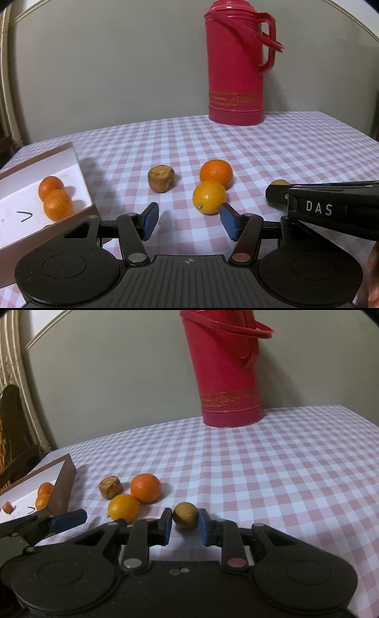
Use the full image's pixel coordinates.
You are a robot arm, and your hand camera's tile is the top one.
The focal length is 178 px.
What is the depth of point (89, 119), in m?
0.492
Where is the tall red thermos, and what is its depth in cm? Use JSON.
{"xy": [235, 64], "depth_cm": 33.8}
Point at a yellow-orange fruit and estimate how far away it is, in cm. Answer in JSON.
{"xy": [209, 197], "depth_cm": 16.3}
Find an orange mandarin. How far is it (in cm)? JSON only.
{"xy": [215, 174], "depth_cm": 19.1}
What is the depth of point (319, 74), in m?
0.477
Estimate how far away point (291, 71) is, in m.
0.474
